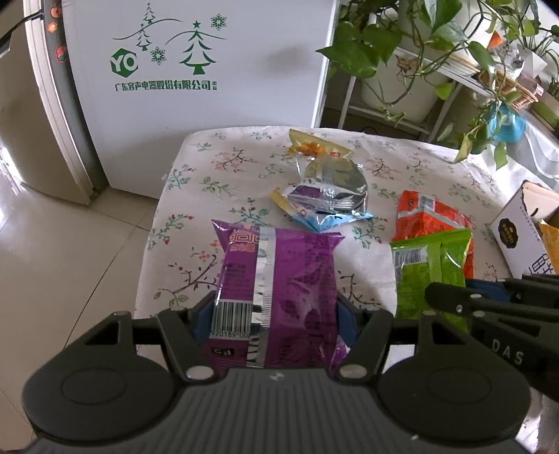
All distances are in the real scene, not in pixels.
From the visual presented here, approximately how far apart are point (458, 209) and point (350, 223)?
183 mm

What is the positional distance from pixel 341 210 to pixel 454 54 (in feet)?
1.131

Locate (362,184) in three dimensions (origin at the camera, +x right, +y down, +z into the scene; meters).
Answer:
(0.077, -0.045, 0.222)

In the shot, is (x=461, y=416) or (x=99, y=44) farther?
(x=99, y=44)

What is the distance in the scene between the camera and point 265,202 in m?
0.263

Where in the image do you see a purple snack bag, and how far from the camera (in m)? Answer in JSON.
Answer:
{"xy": [279, 279], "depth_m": 0.130}

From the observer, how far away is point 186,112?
392 mm

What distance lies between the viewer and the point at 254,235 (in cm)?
14.4

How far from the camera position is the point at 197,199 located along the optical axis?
0.259m

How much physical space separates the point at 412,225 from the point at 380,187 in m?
0.083

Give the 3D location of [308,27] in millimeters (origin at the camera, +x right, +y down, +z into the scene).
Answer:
(41, -262, 251)

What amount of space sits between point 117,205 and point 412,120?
32.43 inches

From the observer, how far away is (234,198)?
264 millimetres

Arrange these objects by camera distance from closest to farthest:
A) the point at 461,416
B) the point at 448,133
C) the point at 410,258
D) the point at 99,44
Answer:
the point at 461,416 < the point at 410,258 < the point at 99,44 < the point at 448,133

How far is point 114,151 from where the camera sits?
50.4 centimetres

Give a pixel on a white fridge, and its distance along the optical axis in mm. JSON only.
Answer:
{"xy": [196, 87], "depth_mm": 351}

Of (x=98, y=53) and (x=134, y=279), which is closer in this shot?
(x=98, y=53)

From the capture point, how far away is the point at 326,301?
126 millimetres

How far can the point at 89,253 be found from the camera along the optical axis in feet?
1.707
